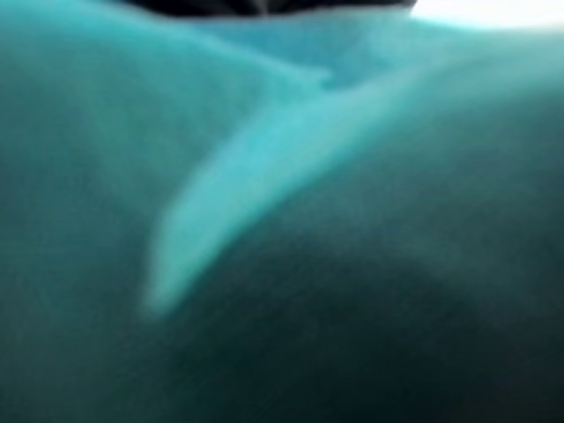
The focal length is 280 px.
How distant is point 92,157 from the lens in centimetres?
6.6

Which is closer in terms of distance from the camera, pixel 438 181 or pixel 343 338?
pixel 343 338

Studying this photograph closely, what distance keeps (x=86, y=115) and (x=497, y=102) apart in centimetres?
9.7

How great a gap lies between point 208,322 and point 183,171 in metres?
0.04

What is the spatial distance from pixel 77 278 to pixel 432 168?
0.292 ft

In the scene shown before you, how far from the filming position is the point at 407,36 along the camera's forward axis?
77mm

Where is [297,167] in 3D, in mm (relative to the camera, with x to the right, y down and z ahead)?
(9, -18, 87)

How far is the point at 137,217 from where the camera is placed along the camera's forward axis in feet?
0.24

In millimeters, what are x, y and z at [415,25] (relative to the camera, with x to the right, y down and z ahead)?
(41, -55, 76)

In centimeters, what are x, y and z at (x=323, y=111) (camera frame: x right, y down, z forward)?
(1.7, -3.5, 8.5)

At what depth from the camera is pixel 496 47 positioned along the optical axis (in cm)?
6.9

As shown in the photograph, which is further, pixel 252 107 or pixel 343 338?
pixel 252 107

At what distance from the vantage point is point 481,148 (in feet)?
0.22

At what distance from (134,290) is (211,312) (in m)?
0.02

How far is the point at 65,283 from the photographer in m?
0.06

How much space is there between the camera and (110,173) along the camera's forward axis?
0.07 metres

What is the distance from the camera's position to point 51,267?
0.06 m

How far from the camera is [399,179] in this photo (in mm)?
71

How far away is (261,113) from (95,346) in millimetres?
73

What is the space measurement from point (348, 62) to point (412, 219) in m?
0.05
